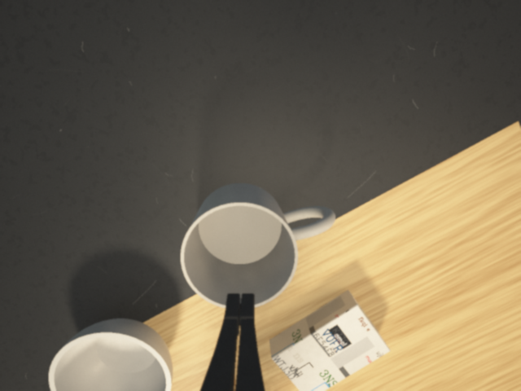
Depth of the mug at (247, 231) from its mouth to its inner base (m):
0.068
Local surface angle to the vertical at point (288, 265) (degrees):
1
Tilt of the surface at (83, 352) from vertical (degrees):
37
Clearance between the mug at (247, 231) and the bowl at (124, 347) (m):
0.084
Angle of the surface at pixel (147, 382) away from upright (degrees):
36
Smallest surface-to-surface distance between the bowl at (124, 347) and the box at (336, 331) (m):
0.097
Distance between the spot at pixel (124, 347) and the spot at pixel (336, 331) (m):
0.222
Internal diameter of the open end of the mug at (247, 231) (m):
0.084
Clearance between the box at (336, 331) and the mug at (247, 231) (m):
0.083
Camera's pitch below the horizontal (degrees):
74
